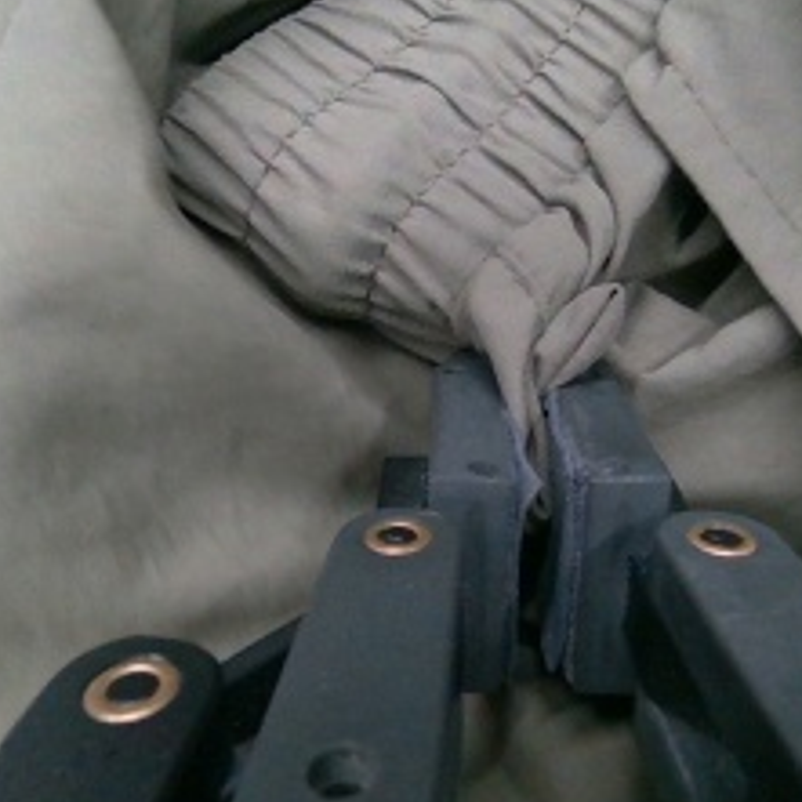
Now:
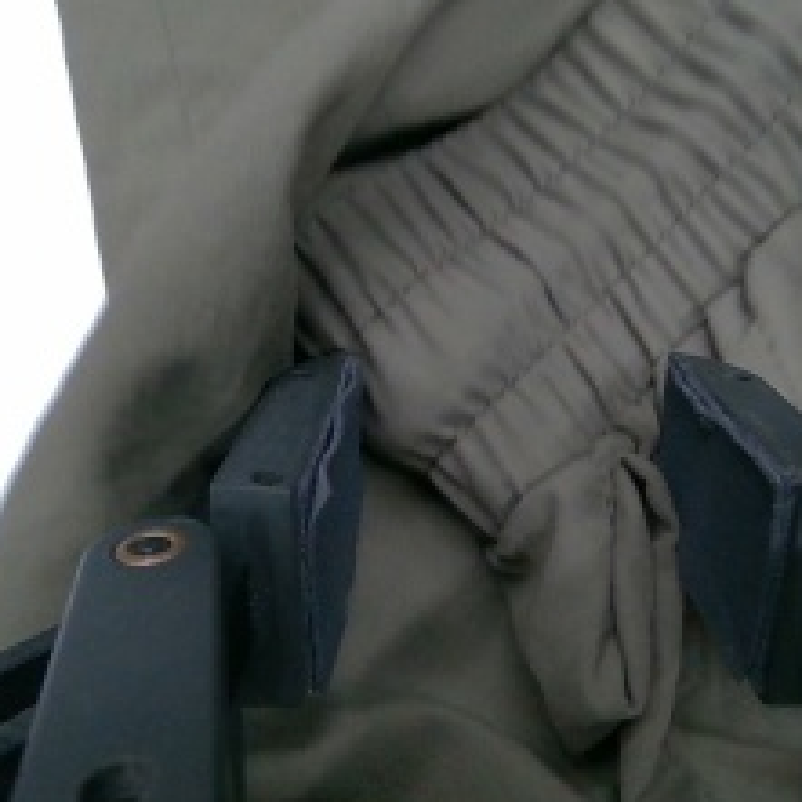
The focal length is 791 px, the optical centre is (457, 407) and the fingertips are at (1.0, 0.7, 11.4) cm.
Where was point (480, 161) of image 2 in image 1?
[358, 6]
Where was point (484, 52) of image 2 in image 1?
out of view
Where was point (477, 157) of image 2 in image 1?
[354, 4]
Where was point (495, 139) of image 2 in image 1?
out of view
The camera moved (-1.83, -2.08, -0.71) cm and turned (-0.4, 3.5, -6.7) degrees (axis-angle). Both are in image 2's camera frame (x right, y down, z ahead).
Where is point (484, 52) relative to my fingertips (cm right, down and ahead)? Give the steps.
Match in image 1: out of view, so can't triangulate
Depth by eye ≈ 11.9 cm
Right of the camera = (x - centre x) × depth / focal length = (484 - 457) × 11.9 / 791 = 0.4 cm
Down from the camera = (y - centre y) × depth / focal length = (52 - 407) × 11.9 / 791 = -5.3 cm
Offset = (right, down, depth) - fingertips = (0.4, -5.3, 11.9) - (1.0, 0.7, 11.4) = (-0.6, -6.0, 0.5) cm
Between the fingers? no
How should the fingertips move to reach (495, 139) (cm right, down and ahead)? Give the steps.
Match in image 1: out of view, so can't triangulate
Depth by eye ≈ 12.9 cm
Right of the camera = (x - centre x) × depth / focal length = (495 - 457) × 12.9 / 791 = 0.6 cm
Down from the camera = (y - centre y) × depth / focal length = (139 - 407) × 12.9 / 791 = -4.4 cm
Offset = (right, down, depth) - fingertips = (0.6, -4.4, 12.9) - (1.0, 0.7, 11.4) = (-0.4, -5.1, 1.5) cm
Between the fingers? no
